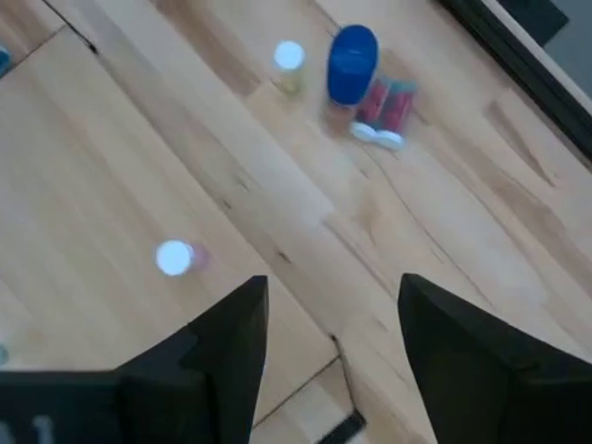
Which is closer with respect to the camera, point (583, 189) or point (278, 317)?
point (278, 317)

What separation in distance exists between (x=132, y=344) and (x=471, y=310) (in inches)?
13.88

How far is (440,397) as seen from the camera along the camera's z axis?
8.1 cm

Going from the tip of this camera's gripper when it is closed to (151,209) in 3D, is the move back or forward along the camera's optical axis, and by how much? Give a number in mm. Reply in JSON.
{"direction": "forward", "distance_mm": 261}

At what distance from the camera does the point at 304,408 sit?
15.81 inches

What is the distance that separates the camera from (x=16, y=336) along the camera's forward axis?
411mm

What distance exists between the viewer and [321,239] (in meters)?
0.410

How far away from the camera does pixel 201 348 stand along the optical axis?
2.58 inches

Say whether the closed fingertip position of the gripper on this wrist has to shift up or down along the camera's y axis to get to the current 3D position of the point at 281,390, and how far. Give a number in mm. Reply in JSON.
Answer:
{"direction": "down", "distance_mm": 133}

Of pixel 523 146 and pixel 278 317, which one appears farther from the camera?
pixel 523 146

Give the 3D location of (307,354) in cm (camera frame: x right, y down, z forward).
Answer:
(1.0, 12.0, 36.1)

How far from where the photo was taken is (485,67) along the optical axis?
0.415m

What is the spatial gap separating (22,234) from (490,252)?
0.459 m

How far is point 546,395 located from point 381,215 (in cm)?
36.3

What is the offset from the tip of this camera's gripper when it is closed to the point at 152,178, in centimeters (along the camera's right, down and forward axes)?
(-14.4, -6.0, 26.2)

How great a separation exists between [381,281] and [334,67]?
0.694 ft

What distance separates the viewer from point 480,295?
1.326 ft

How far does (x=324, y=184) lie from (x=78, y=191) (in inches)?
9.38

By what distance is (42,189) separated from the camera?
374 millimetres

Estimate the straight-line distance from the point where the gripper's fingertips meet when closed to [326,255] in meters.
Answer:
0.301

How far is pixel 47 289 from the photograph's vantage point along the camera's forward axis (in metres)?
0.372

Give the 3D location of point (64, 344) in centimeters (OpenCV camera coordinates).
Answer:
(-21.8, 11.5, 37.1)

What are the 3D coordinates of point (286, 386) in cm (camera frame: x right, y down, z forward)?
(-0.9, 14.9, 35.9)

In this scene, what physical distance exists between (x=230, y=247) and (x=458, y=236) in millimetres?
231

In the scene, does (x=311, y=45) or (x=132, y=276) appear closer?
(x=132, y=276)
